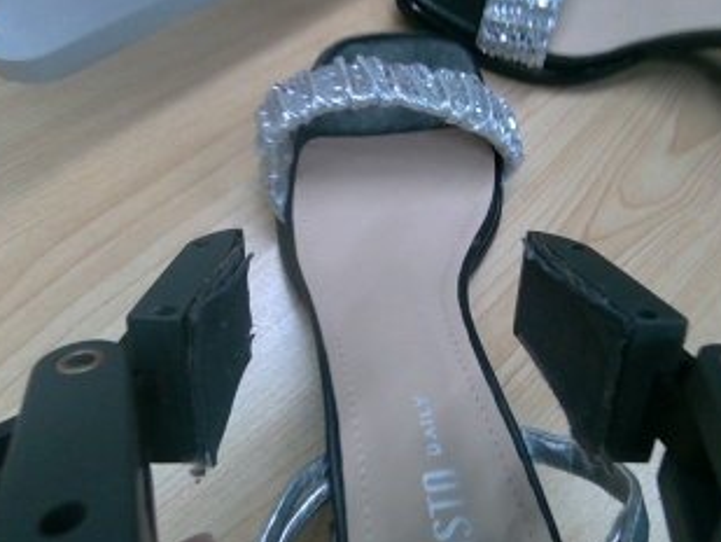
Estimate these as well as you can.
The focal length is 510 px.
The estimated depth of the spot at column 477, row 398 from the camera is 13.7 centimetres.
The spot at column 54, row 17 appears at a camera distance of 21.1 centimetres.
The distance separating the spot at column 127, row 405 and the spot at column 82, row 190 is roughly 15.8 centimetres.
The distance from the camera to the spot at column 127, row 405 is 6.2 centimetres.
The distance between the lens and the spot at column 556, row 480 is 17.0 centimetres.
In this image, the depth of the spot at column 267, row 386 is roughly 17.1 centimetres.
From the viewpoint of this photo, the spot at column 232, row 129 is 21.0 centimetres away.
